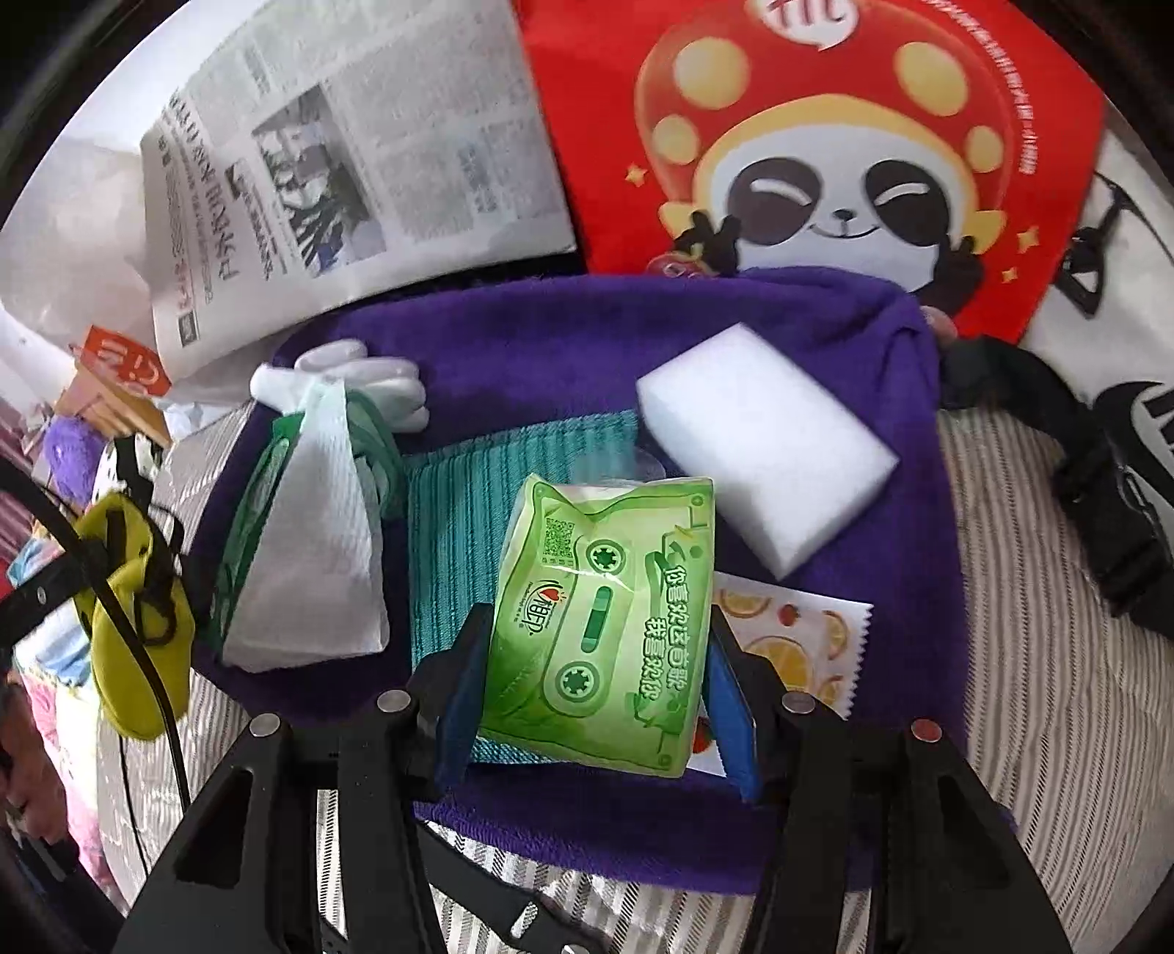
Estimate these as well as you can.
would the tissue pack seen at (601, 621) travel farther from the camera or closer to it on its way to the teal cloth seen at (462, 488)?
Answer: Farther
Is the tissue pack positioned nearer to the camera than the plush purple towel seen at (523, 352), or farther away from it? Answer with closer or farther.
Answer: Closer
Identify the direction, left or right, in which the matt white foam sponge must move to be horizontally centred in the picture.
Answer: Left
